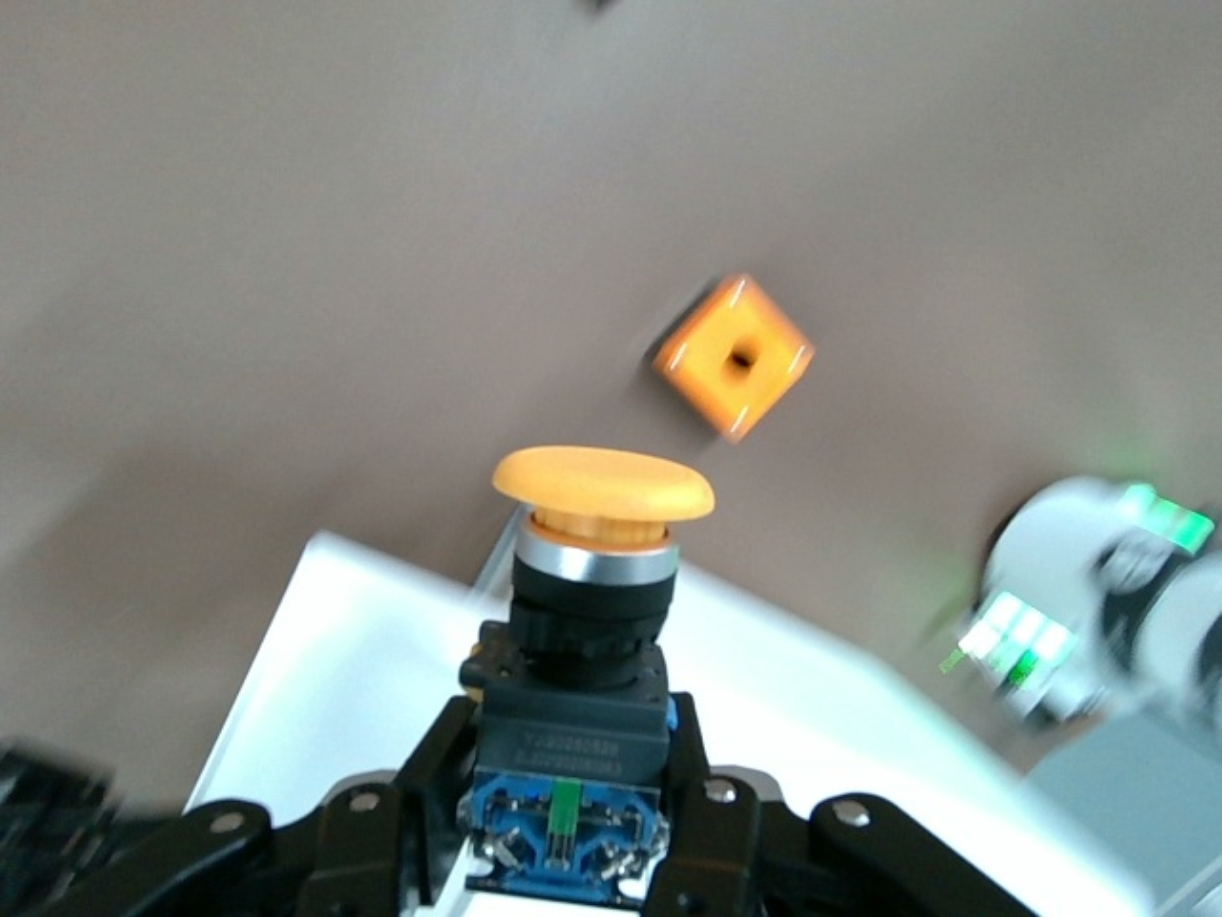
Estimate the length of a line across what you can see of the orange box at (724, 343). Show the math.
True span ≈ 8.6 cm
Edge pixels: (692, 311), (779, 398)
Span in pixels = √((779 − 692)² + (398 − 311)²) = 123 px
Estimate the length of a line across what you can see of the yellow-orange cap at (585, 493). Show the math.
True span ≈ 3.9 cm
Edge pixels: (492, 480), (710, 511)
Span in pixels = √((710 − 492)² + (511 − 480)²) = 220 px
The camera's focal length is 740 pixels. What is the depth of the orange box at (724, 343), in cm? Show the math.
Distance from the camera = focal length × true span / span in pixels = 740 × 8.6 / 123 = 51.7 cm
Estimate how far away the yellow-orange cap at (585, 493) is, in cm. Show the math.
Distance from the camera = focal length × true span / span in pixels = 740 × 3.9 / 220 = 13.1 cm
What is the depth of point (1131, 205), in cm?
60.9
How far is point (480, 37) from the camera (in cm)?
48.3
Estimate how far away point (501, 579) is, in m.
0.533
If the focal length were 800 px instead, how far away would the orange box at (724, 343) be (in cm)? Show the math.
Distance from the camera = focal length × true span / span in pixels = 800 × 8.6 / 123 = 55.9 cm
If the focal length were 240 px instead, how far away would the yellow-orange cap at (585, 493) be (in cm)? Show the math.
Distance from the camera = focal length × true span / span in pixels = 240 × 3.9 / 220 = 4.3 cm
